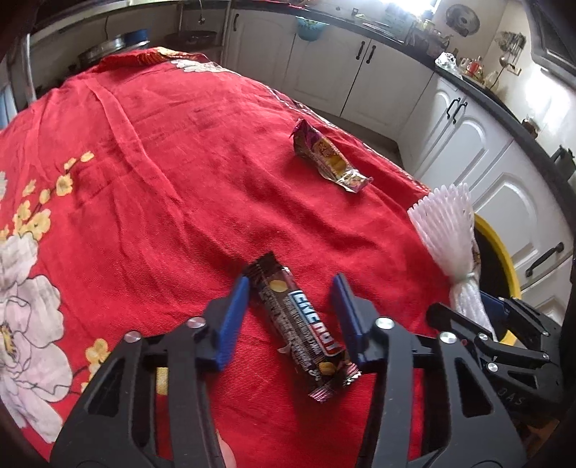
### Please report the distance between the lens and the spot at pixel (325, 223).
Around 5.8 inches

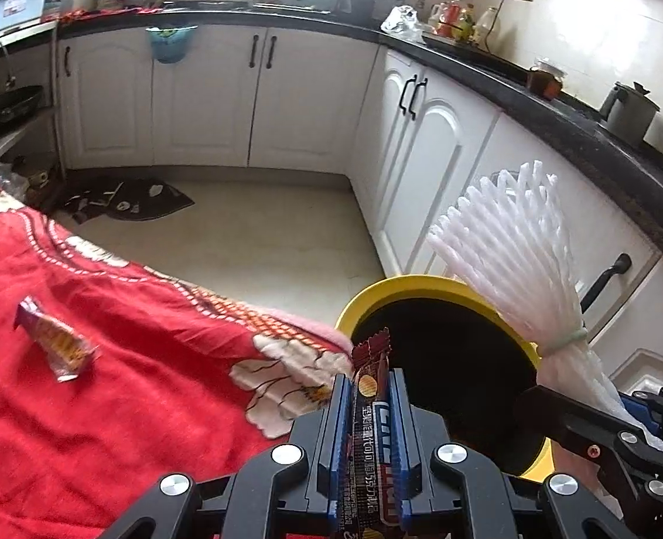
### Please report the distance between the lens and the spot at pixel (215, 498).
Around 2.6 inches

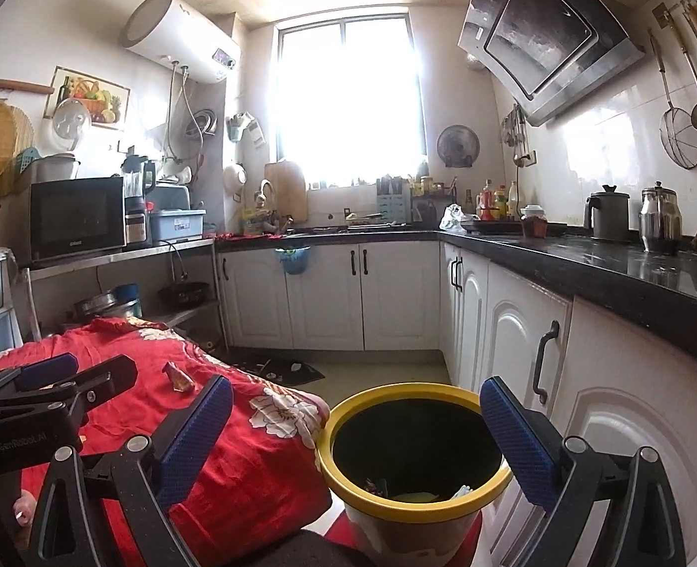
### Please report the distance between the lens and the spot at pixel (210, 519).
Around 7.3 inches

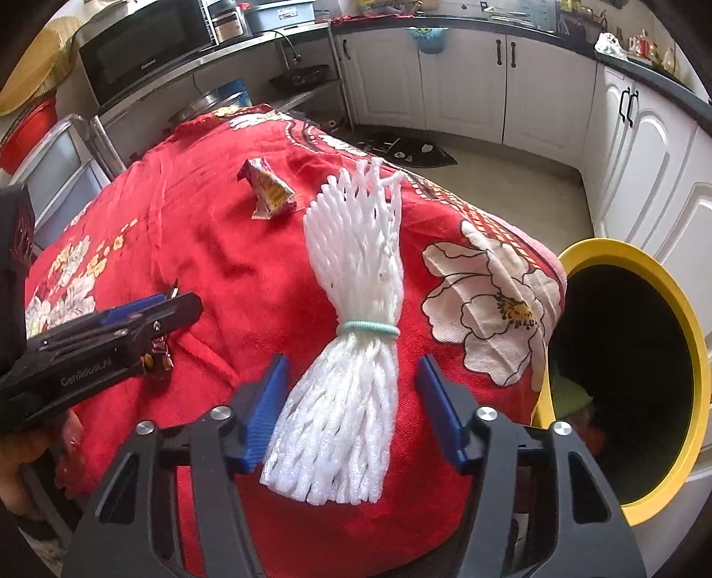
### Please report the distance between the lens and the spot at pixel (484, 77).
Around 32.4 inches

